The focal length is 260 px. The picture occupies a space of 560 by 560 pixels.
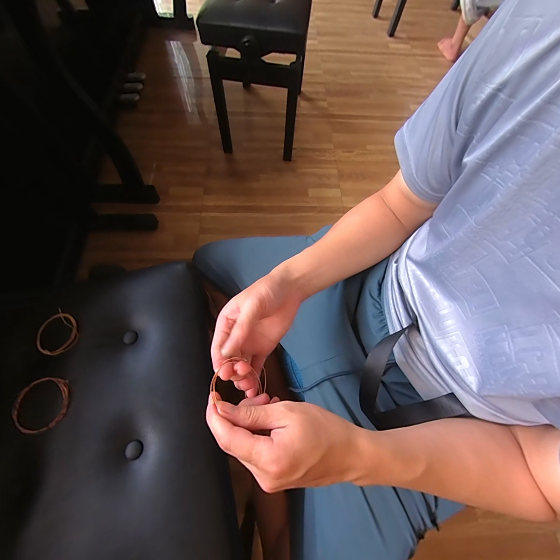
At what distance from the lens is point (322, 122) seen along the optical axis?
1488 millimetres

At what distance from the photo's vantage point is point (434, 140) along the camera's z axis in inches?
10.53

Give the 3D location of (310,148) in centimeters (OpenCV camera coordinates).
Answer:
(16.1, -69.2, 137.3)

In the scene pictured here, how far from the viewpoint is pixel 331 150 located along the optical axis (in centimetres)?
137.8

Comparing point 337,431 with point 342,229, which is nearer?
point 337,431

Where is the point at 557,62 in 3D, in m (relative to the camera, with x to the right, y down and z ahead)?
(0.177, -0.139, 0.166)

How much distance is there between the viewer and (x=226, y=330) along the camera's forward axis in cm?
28.6

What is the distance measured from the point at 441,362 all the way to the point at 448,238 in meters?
0.14

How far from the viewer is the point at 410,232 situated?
40.2cm

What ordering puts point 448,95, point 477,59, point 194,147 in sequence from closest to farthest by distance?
point 477,59 < point 448,95 < point 194,147

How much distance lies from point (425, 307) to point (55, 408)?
482mm

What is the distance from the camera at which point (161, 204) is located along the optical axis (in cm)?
116.6

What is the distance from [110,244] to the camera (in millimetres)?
1071

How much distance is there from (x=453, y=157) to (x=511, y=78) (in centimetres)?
7.0

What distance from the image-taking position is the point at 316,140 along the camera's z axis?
1408mm

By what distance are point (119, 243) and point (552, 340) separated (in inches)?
48.92

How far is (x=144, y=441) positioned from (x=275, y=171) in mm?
1217

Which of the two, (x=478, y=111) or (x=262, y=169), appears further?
(x=262, y=169)

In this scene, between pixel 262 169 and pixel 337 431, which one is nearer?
pixel 337 431

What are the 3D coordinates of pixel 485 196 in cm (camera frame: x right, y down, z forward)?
(17.9, -7.3, 22.6)

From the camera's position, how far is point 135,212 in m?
1.13

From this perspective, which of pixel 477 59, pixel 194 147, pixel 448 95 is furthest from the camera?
pixel 194 147

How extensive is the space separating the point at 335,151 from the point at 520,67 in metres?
1.31
